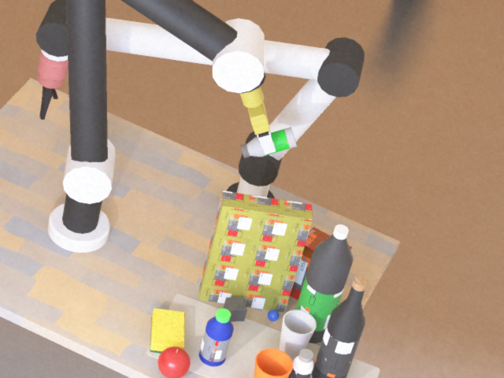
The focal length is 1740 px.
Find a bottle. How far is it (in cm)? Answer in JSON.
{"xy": [278, 142], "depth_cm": 378.8}
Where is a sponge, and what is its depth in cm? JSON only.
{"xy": [167, 330], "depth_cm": 378.0}
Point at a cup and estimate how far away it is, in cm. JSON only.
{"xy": [296, 331], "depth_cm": 384.7}
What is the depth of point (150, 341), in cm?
377.7
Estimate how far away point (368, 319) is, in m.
4.913
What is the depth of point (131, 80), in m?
5.506
